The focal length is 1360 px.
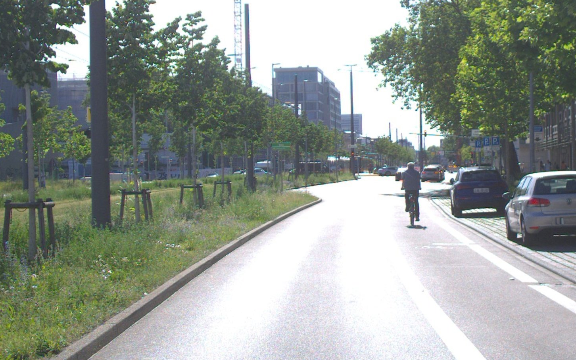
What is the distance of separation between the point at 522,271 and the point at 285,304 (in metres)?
6.50

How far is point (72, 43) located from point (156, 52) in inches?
389

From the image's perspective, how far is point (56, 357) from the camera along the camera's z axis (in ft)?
34.8

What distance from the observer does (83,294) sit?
14618 millimetres

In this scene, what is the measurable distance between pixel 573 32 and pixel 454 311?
1643 centimetres

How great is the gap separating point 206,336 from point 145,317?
124cm

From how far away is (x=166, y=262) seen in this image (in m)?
19.4

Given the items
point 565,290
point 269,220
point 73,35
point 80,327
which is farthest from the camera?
point 269,220

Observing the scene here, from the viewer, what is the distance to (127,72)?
29719 millimetres

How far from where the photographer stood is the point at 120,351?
11583mm

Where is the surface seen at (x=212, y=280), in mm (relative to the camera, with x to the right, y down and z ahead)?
(-1056, 1384, 18934)

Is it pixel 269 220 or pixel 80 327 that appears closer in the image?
pixel 80 327

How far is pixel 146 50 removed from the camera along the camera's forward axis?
29.7m

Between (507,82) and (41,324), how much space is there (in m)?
40.3

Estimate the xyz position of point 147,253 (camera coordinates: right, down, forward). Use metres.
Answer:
(-1.97, 1.03, 19.11)

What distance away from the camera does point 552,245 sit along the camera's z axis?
27067 millimetres

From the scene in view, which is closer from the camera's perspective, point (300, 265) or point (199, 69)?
point (300, 265)

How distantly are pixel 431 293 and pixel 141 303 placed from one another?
4.47 m

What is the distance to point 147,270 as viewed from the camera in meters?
18.0

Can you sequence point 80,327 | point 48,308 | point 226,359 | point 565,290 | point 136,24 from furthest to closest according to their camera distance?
1. point 136,24
2. point 565,290
3. point 48,308
4. point 80,327
5. point 226,359

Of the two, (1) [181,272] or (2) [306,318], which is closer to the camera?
(2) [306,318]

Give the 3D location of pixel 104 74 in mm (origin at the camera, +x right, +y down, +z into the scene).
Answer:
(-4145, -2370, 30788)

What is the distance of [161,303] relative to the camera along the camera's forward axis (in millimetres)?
15005
